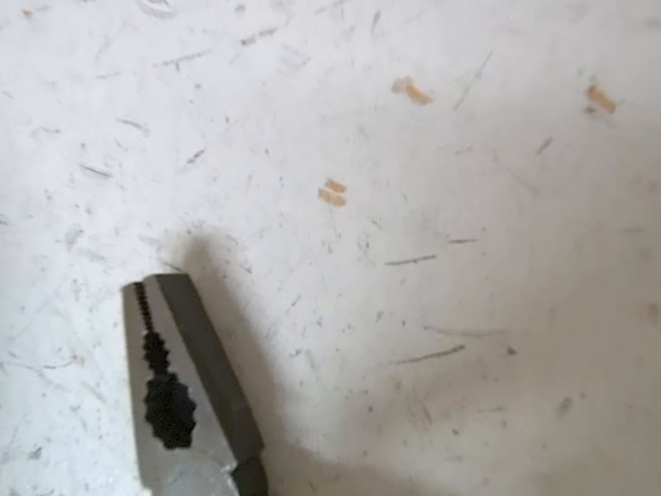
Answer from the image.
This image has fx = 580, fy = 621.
**How much distance separates the camera from the surface at (x=286, y=451)? No need to be exact. Say it as you would aloud.**
Five inches

**For this image, determine the depth of the surface at (x=445, y=157). No need to be exact. Say it as you would aloud.**
Five inches

**In this image, which is closer: the surface at (x=60, y=480) or the surface at (x=519, y=106)?**
The surface at (x=519, y=106)

**What is the depth value of the surface at (x=534, y=25)? No need to be exact. Say it as you would aloud.**
Four inches

**Depth estimate for the surface at (x=290, y=403), please. No need to be exact. Say it as you would aloud.**
Five inches

**How far apart are the surface at (x=445, y=157) and the surface at (x=534, y=25) in real space, point to point? No need to be exact. Say it as you would aloud.**
One inch

